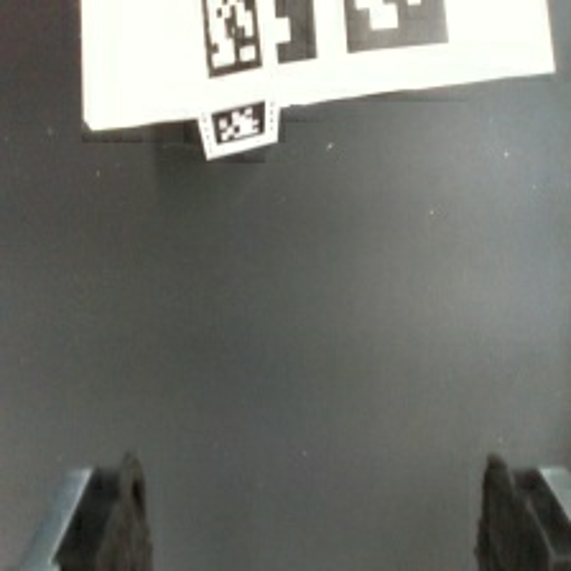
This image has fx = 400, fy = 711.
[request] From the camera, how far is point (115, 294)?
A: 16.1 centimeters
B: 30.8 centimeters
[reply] A
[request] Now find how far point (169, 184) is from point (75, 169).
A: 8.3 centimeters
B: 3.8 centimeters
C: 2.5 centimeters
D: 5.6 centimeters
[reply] B
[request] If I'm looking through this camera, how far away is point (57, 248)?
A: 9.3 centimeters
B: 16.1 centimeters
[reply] B
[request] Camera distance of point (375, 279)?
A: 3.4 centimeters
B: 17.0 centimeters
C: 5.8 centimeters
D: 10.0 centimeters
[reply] B
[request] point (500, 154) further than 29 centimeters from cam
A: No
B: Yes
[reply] A
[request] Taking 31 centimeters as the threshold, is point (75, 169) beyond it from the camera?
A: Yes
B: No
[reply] B
